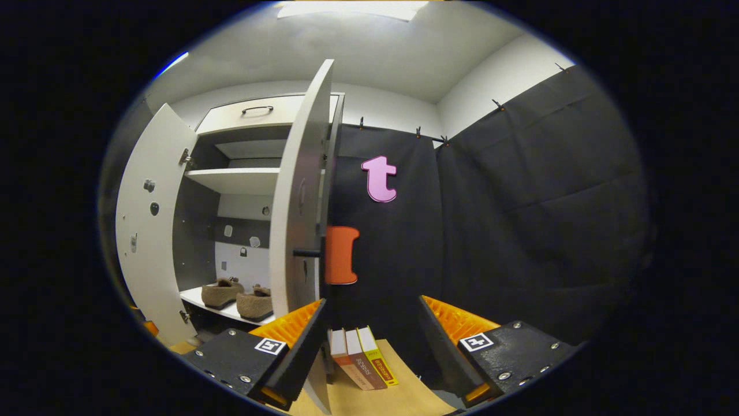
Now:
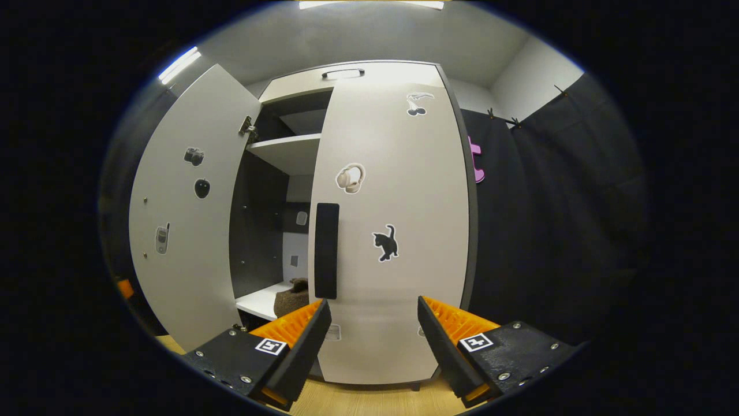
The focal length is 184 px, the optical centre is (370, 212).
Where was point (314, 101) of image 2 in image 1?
[234, 135]
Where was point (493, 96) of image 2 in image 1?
[437, 111]
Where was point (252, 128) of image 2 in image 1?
[188, 158]
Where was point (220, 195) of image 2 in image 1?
[165, 213]
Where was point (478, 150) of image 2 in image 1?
[393, 170]
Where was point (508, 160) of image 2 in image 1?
[426, 179]
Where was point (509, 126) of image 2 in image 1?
[436, 144]
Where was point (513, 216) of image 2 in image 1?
[423, 233]
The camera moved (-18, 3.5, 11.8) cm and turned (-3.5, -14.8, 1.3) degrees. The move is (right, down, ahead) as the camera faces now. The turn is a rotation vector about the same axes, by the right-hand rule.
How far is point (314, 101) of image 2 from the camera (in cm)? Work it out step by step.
Same point in image 1: (234, 135)
Lens distortion: too large to triangulate
Depth by eye ≈ 40.1 cm
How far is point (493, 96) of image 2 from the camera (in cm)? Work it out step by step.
Same point in image 1: (437, 111)
Lens distortion: too large to triangulate
Depth by eye ≈ 122.5 cm
